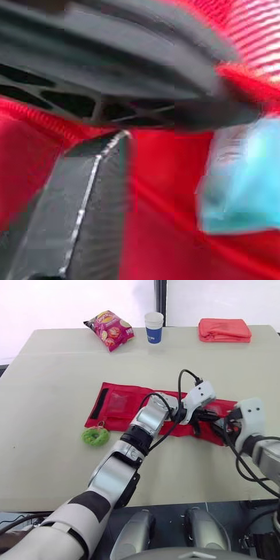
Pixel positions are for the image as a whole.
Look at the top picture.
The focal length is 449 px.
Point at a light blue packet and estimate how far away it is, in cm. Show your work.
Position in the image: (266, 185)
Endpoints: (266, 230), (270, 117)
Apparent span = sqrt((270 - 266)^2 + (230 - 117)^2) = 113 px
Real span: about 3.3 cm
Distance from the camera = focal length * real span / apparent span = 449 * 3.3 / 113 = 13.1 cm
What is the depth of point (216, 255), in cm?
14.6
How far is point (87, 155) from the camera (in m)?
0.093
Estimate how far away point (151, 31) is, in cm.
10.3
